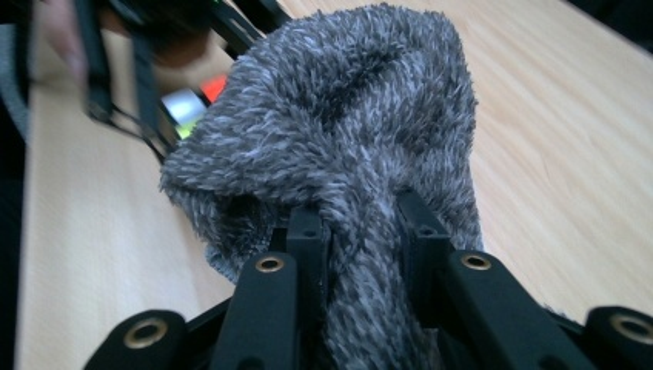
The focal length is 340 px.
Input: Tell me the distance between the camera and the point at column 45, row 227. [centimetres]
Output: 19.9 centimetres
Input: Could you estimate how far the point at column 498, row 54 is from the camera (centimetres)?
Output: 35.3 centimetres
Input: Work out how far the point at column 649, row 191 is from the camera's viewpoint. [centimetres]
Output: 25.9 centimetres
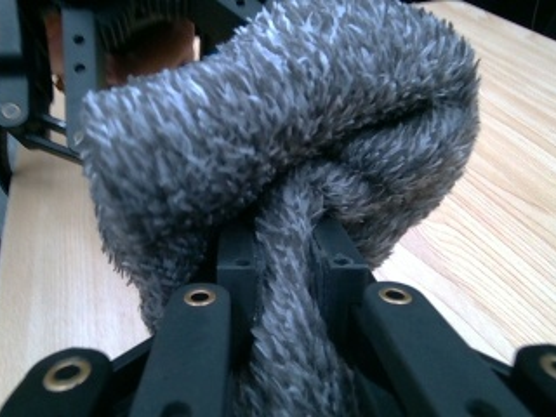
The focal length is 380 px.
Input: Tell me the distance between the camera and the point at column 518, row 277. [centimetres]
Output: 23.5 centimetres
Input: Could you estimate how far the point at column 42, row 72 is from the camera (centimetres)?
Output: 12.0 centimetres
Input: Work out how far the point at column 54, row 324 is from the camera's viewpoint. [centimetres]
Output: 19.5 centimetres
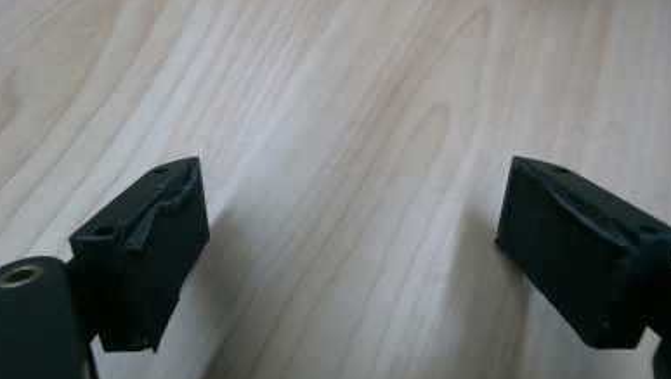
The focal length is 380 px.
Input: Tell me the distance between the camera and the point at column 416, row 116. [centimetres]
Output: 11.8 centimetres
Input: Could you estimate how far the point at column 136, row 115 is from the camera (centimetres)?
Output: 11.6 centimetres
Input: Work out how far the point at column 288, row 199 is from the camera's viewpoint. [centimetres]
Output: 10.6 centimetres
